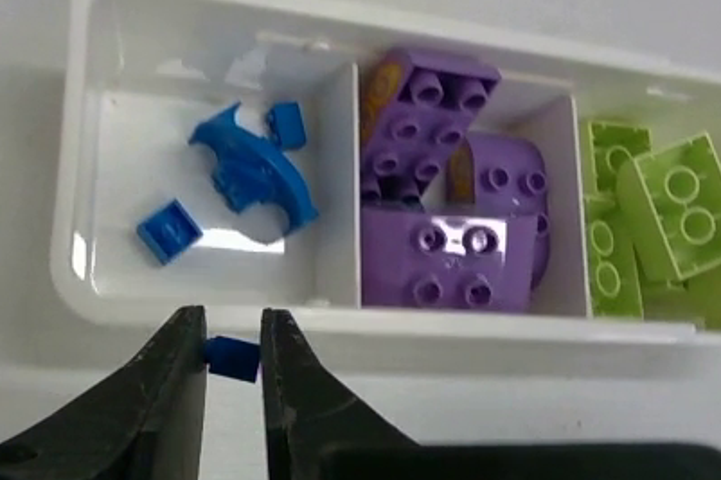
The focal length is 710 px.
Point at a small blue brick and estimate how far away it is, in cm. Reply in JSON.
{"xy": [169, 229], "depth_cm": 23.2}
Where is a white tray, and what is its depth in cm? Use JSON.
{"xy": [169, 47], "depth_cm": 22.1}
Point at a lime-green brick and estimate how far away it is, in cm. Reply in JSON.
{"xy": [673, 193], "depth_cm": 26.3}
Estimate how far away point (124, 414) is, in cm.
8.8
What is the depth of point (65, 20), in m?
0.25
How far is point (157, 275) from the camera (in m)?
0.24
